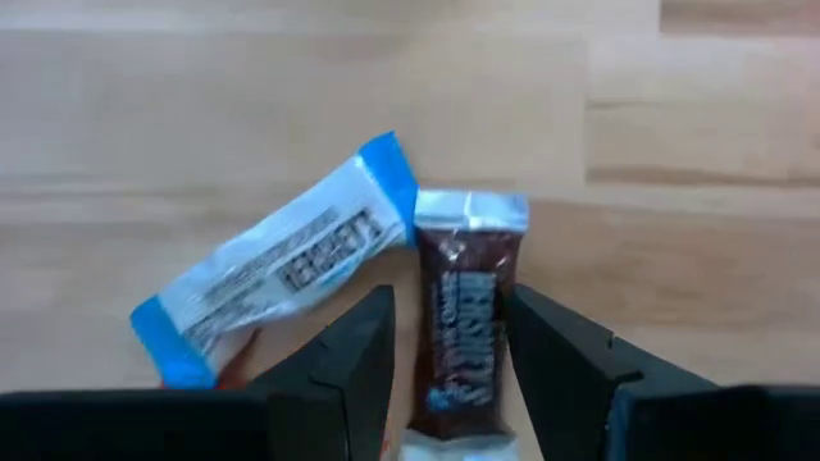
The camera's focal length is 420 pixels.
How far are you from the blue-white bar at (288, 261)? Measure from the fingertips. Report lengths in cm. -> Distance from the claw tips to the blue-white bar at (288, 261) is estimated at 5.0 cm.
vertical offset, wrist-cam image, gripper line to the orange-red wrapper at (237, 366)
Report lengths in cm. -> The up/down move of the end effector in its own frame that lines it up with the orange-red wrapper at (237, 366) is 2.9 cm down.
What is the current distance between the fingertips and the dark brown candy bar at (464, 314) (cm)? -> The separation between the fingertips and the dark brown candy bar at (464, 314) measures 0.4 cm.
how far sideways is the orange-red wrapper at (237, 366) from the tool tip
Report lengths in cm. -> The arm's lateral step to align the jaws with the orange-red wrapper at (237, 366) is 6.6 cm to the left.
How much farther forward along the approach axis is the orange-red wrapper at (237, 366) than the fingertips (cm)? -> The orange-red wrapper at (237, 366) lies ahead of the gripper tips, along the gripper axis, by 1.0 cm.
